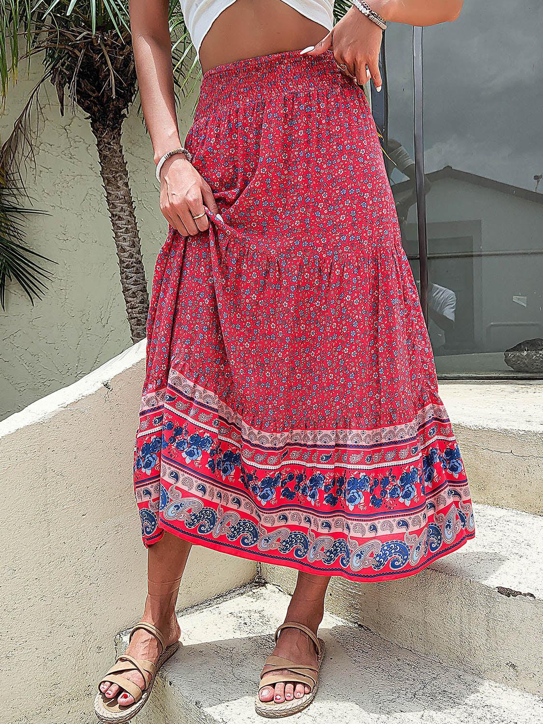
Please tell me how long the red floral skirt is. About 2.8 ft, I think.
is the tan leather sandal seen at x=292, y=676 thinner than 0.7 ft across Yep.
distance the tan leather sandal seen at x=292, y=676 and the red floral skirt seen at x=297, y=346 They're about 1.8 ft apart.
